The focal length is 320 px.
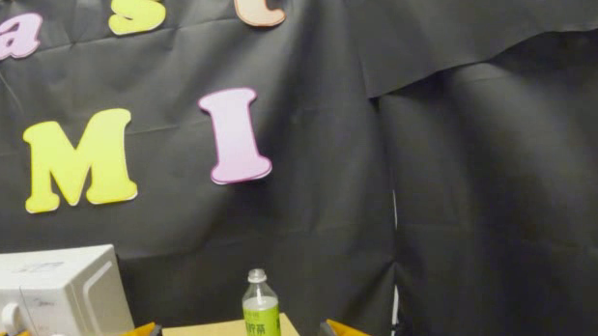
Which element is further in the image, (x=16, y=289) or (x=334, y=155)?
(x=334, y=155)

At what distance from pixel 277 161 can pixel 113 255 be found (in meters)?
0.495

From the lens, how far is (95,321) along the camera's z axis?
36.5 centimetres

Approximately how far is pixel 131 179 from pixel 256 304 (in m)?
0.505

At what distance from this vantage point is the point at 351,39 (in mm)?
933

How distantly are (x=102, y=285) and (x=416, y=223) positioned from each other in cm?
75.3

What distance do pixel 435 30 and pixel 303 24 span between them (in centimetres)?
43.3

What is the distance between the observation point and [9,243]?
55.8cm

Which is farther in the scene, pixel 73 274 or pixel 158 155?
pixel 158 155

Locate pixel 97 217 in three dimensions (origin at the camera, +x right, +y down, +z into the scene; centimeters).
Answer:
(-52.0, 13.7, 67.0)

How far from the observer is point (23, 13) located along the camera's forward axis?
0.629m

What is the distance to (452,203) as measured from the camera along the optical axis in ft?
2.162

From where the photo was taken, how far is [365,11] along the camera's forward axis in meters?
0.854

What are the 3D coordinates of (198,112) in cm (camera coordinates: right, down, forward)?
(-26.2, -17.5, 79.0)

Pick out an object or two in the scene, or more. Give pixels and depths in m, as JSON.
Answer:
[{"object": "microwave", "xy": [43, 301], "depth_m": 0.284}, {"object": "green-labelled bottle", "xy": [263, 321], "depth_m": 0.444}]

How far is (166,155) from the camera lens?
746 mm

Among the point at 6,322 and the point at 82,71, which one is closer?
the point at 6,322

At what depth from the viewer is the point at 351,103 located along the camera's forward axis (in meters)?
0.893
